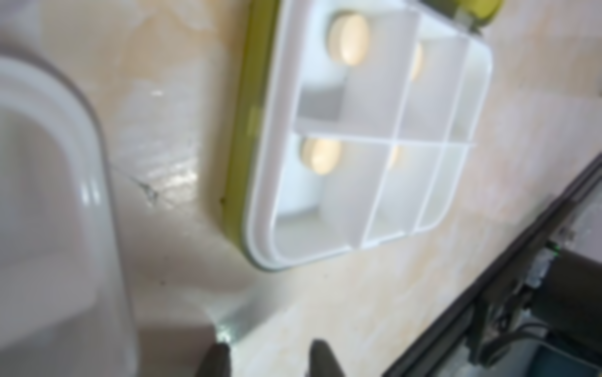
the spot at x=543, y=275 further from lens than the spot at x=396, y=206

Yes

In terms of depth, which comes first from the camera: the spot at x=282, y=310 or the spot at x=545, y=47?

The spot at x=282, y=310

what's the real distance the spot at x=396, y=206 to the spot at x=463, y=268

14.6 cm

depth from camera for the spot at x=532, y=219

31.5 cm

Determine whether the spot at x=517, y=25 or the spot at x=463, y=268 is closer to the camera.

The spot at x=517, y=25

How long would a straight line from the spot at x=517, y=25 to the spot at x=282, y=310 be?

16.2 cm

